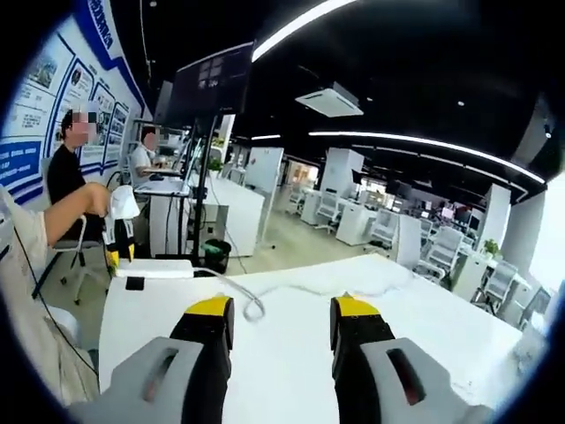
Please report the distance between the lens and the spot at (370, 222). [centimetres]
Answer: Its depth is about 357.6 cm.
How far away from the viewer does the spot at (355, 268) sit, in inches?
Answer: Close to 28.7 in.
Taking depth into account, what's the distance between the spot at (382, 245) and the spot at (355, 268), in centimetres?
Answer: ~335.3 cm
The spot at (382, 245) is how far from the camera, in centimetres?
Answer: It's 351.2 cm away.
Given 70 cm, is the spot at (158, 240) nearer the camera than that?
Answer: No
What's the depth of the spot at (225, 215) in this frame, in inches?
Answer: About 74.9 in from the camera.
